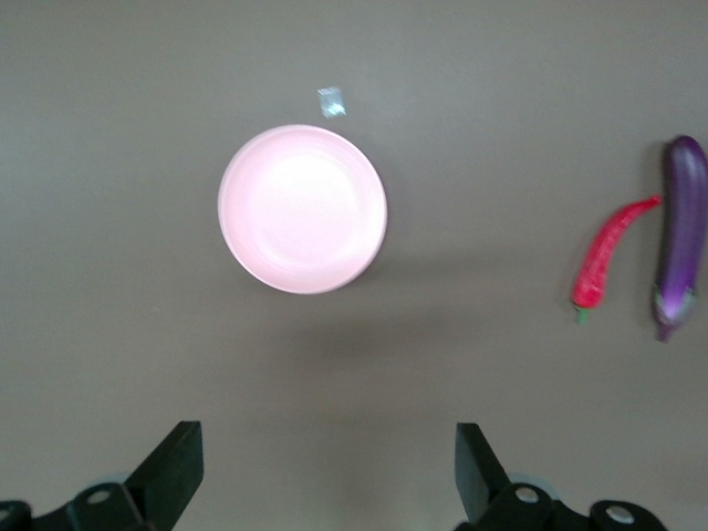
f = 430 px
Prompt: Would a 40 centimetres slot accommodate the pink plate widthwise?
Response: yes

